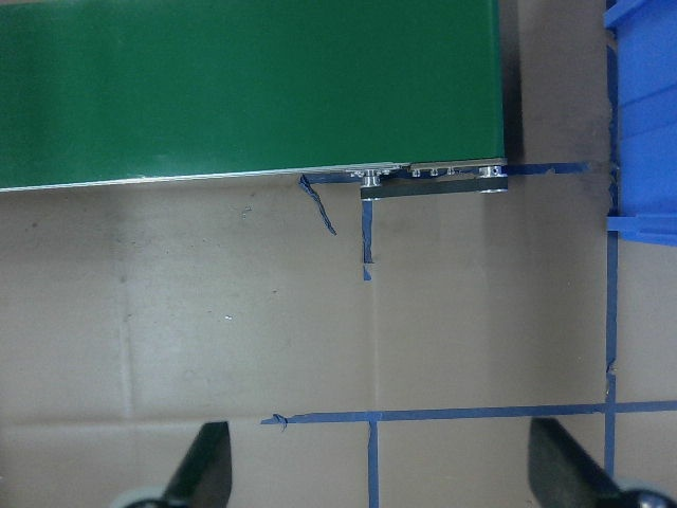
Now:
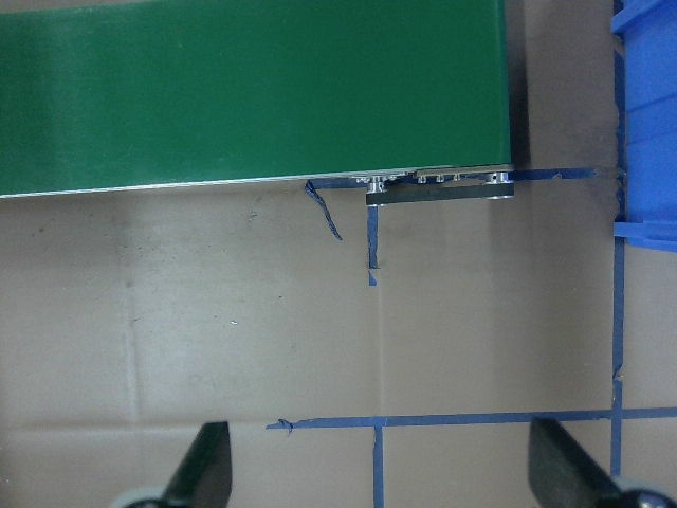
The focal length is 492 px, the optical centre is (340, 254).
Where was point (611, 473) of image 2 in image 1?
[607, 469]
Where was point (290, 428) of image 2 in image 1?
[284, 423]
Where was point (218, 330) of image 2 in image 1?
[212, 325]
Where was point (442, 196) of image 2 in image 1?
[436, 190]
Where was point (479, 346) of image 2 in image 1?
[474, 340]
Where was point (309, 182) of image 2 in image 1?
[303, 177]
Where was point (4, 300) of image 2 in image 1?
out of view
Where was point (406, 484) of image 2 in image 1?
[401, 478]
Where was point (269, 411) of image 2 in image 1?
[263, 406]
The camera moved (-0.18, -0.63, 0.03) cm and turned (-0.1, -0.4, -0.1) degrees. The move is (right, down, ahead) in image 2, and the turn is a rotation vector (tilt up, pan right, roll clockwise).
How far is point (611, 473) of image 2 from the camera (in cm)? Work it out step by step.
In image 1: (607, 469)
Lens distortion: small
With the camera's turn undone = (607, 469) rotated by (0.1, 0.4, 0.1) degrees = (611, 469)
Shift in y = 469 - 473 = -4 px, too small to triangulate
Depth ≈ 49.3 cm
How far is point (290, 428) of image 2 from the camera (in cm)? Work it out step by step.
In image 1: (284, 423)
Lens distortion: small
With the camera's turn undone = (284, 423) rotated by (0.1, 0.4, 0.1) degrees = (287, 422)
Shift in y = 422 - 428 = -6 px, too small to triangulate
Depth ≈ 49.8 cm
